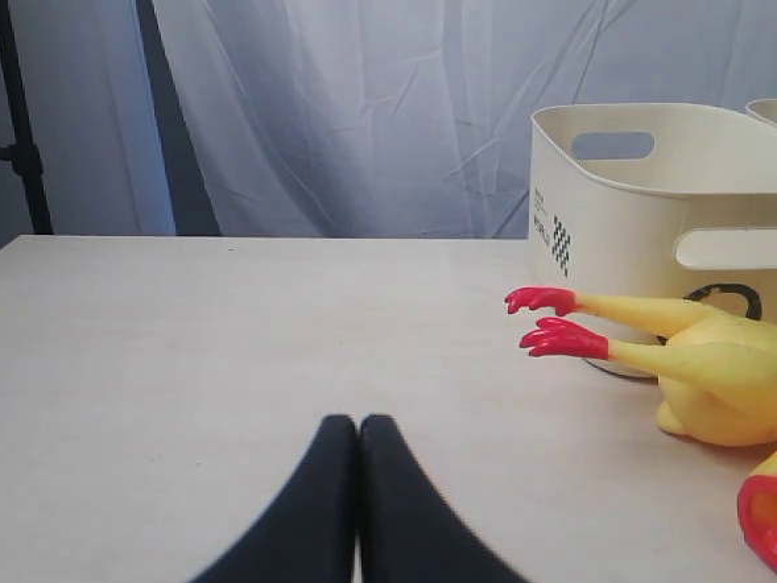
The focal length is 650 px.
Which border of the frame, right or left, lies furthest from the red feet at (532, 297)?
left

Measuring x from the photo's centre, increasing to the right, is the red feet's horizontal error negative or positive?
positive

